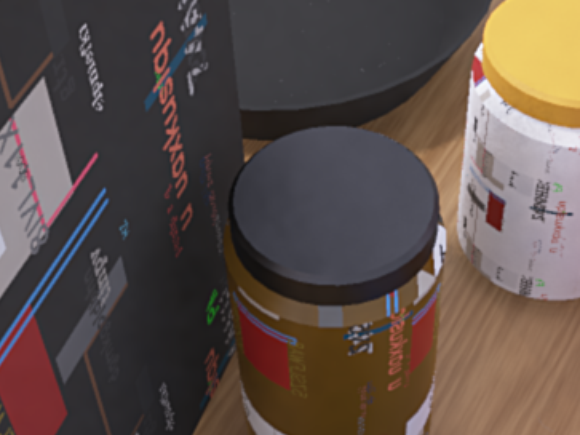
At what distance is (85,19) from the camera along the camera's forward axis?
0.311m

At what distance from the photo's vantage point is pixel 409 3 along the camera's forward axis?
66.8 cm

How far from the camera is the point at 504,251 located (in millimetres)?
511

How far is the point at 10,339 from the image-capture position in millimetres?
318

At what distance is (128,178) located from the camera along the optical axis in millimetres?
363

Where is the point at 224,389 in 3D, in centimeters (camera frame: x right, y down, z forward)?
(-2.8, 7.4, 50.7)

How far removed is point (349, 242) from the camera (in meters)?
0.369

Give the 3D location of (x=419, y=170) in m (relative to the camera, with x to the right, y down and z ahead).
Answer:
(0.043, -0.016, 0.388)

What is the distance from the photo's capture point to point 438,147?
0.597m

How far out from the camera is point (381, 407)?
413 mm

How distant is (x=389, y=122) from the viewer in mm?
610
